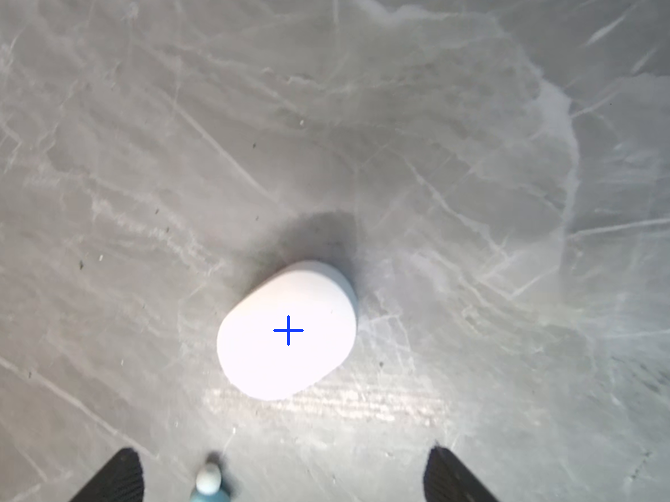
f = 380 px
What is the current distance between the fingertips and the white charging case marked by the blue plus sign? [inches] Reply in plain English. Distance from the fingertips to the white charging case marked by the blue plus sign: 2.2 in.
